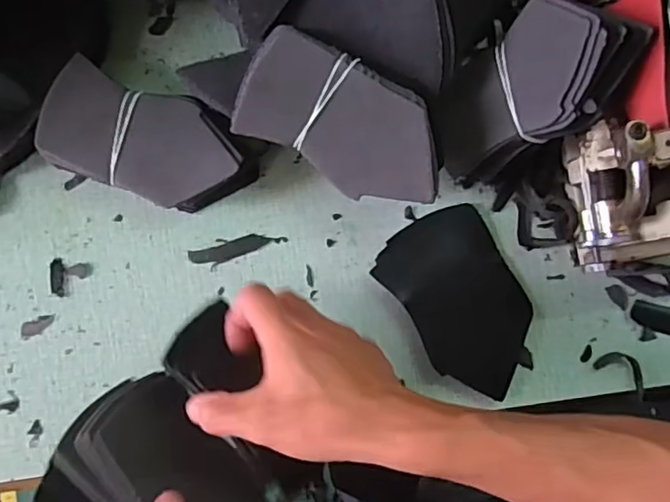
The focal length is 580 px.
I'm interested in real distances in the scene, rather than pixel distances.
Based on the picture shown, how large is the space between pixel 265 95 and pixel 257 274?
0.14 metres

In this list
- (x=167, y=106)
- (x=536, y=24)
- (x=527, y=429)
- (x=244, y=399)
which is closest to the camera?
(x=527, y=429)

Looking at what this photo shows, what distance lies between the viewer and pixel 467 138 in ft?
1.38

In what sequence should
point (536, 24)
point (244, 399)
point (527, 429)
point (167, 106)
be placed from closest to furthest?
point (527, 429) < point (244, 399) < point (536, 24) < point (167, 106)

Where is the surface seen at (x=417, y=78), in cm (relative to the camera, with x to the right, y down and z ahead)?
(5.7, -11.8, 39.4)

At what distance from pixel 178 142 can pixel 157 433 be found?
202mm

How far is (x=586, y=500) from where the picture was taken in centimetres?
27.8

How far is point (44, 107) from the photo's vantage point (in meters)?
0.42

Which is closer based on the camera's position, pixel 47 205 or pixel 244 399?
pixel 244 399

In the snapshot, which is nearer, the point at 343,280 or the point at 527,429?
the point at 527,429

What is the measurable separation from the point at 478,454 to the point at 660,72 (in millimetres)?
250

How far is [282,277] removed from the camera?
459 millimetres

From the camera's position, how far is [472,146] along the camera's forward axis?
41.7 centimetres

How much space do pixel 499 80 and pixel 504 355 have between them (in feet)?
0.68

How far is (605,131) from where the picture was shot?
38.1cm

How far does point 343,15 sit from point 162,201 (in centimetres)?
18.3

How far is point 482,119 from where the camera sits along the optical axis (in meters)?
0.41

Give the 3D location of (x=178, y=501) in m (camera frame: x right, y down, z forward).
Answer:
(-0.096, 0.155, 0.356)

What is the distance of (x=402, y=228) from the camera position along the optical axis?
46.0cm

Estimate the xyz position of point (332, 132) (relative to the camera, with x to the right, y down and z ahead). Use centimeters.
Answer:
(-0.1, -8.1, 39.6)

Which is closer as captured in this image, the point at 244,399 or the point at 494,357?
the point at 244,399

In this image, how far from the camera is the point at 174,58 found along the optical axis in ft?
1.53

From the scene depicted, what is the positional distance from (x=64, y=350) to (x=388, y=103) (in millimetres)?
311
